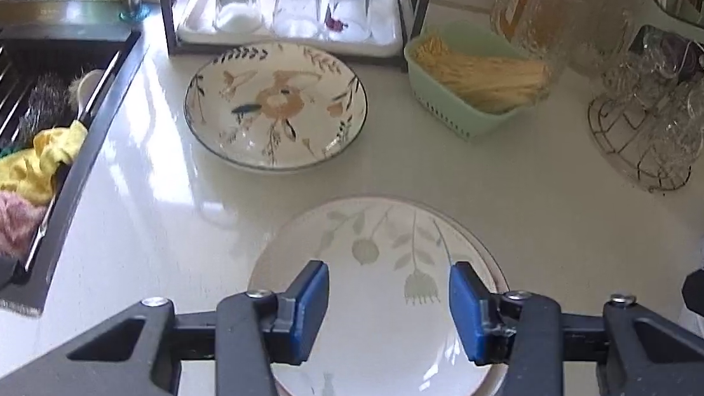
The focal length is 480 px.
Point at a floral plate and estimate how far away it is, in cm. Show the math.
Position in the image: (273, 105)
Endpoints: (184, 106), (366, 106)
Apparent size = 366 - 184 = 182 px
True size: about 18.6 cm
Distance from the camera = focal length * true size / apparent size = 480 * 18.6 / 182 = 49.1 cm
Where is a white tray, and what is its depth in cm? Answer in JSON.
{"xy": [196, 28], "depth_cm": 54.9}
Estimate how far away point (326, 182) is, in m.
0.453
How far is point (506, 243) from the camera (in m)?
0.446
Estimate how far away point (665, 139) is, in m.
0.486
